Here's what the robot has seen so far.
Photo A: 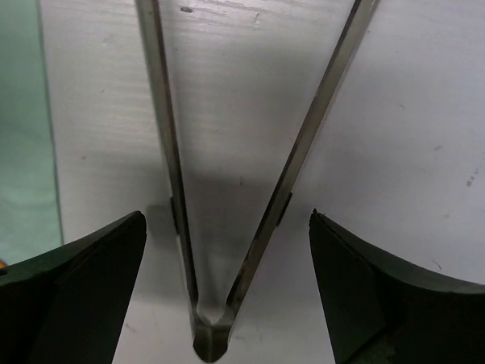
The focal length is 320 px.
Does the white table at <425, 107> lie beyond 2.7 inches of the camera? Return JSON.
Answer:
{"answer": true}
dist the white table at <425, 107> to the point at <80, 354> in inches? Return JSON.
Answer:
{"answer_in": 6.0}
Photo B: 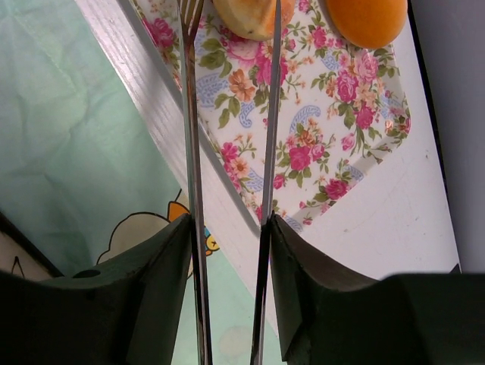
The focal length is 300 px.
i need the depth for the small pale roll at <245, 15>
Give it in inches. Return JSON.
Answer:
{"answer_in": 7.6}
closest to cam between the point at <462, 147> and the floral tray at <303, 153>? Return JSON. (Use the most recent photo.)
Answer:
{"answer": "floral tray at <303, 153>"}
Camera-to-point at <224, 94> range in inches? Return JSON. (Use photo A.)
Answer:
{"answer_in": 5.1}
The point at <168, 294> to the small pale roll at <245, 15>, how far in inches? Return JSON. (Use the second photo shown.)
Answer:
{"answer_in": 7.0}
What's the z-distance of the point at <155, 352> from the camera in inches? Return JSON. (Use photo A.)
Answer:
{"answer_in": 7.6}
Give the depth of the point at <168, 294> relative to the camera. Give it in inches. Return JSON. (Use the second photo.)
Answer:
{"answer_in": 3.9}
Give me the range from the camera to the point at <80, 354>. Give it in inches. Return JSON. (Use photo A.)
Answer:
{"answer_in": 3.5}
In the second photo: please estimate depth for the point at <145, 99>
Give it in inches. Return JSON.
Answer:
{"answer_in": 8.1}
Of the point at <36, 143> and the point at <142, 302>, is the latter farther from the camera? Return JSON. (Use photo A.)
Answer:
{"answer": true}
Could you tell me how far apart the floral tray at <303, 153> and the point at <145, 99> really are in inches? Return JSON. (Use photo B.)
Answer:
{"answer_in": 5.8}
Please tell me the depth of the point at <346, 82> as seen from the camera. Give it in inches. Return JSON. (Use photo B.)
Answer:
{"answer_in": 11.3}
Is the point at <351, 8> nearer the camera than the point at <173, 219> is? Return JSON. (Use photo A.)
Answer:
{"answer": true}
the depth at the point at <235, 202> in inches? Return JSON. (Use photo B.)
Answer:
{"answer_in": 9.9}
